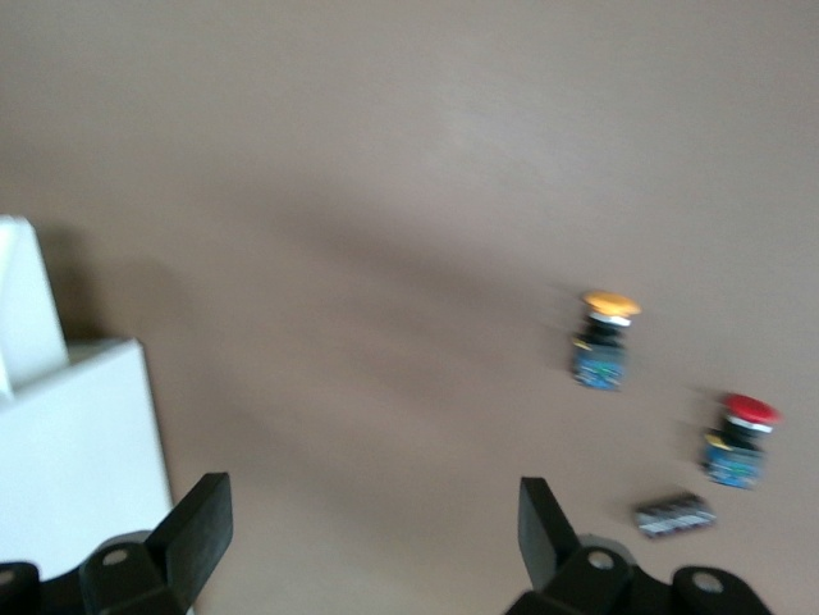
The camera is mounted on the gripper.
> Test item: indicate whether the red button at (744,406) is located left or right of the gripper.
That's right.
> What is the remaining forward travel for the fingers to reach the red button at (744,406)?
Roughly 26.0 centimetres ahead of the tips.
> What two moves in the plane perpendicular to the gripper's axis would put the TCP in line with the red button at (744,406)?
You'd move 30.5 centimetres to the right and 5.7 centimetres down.
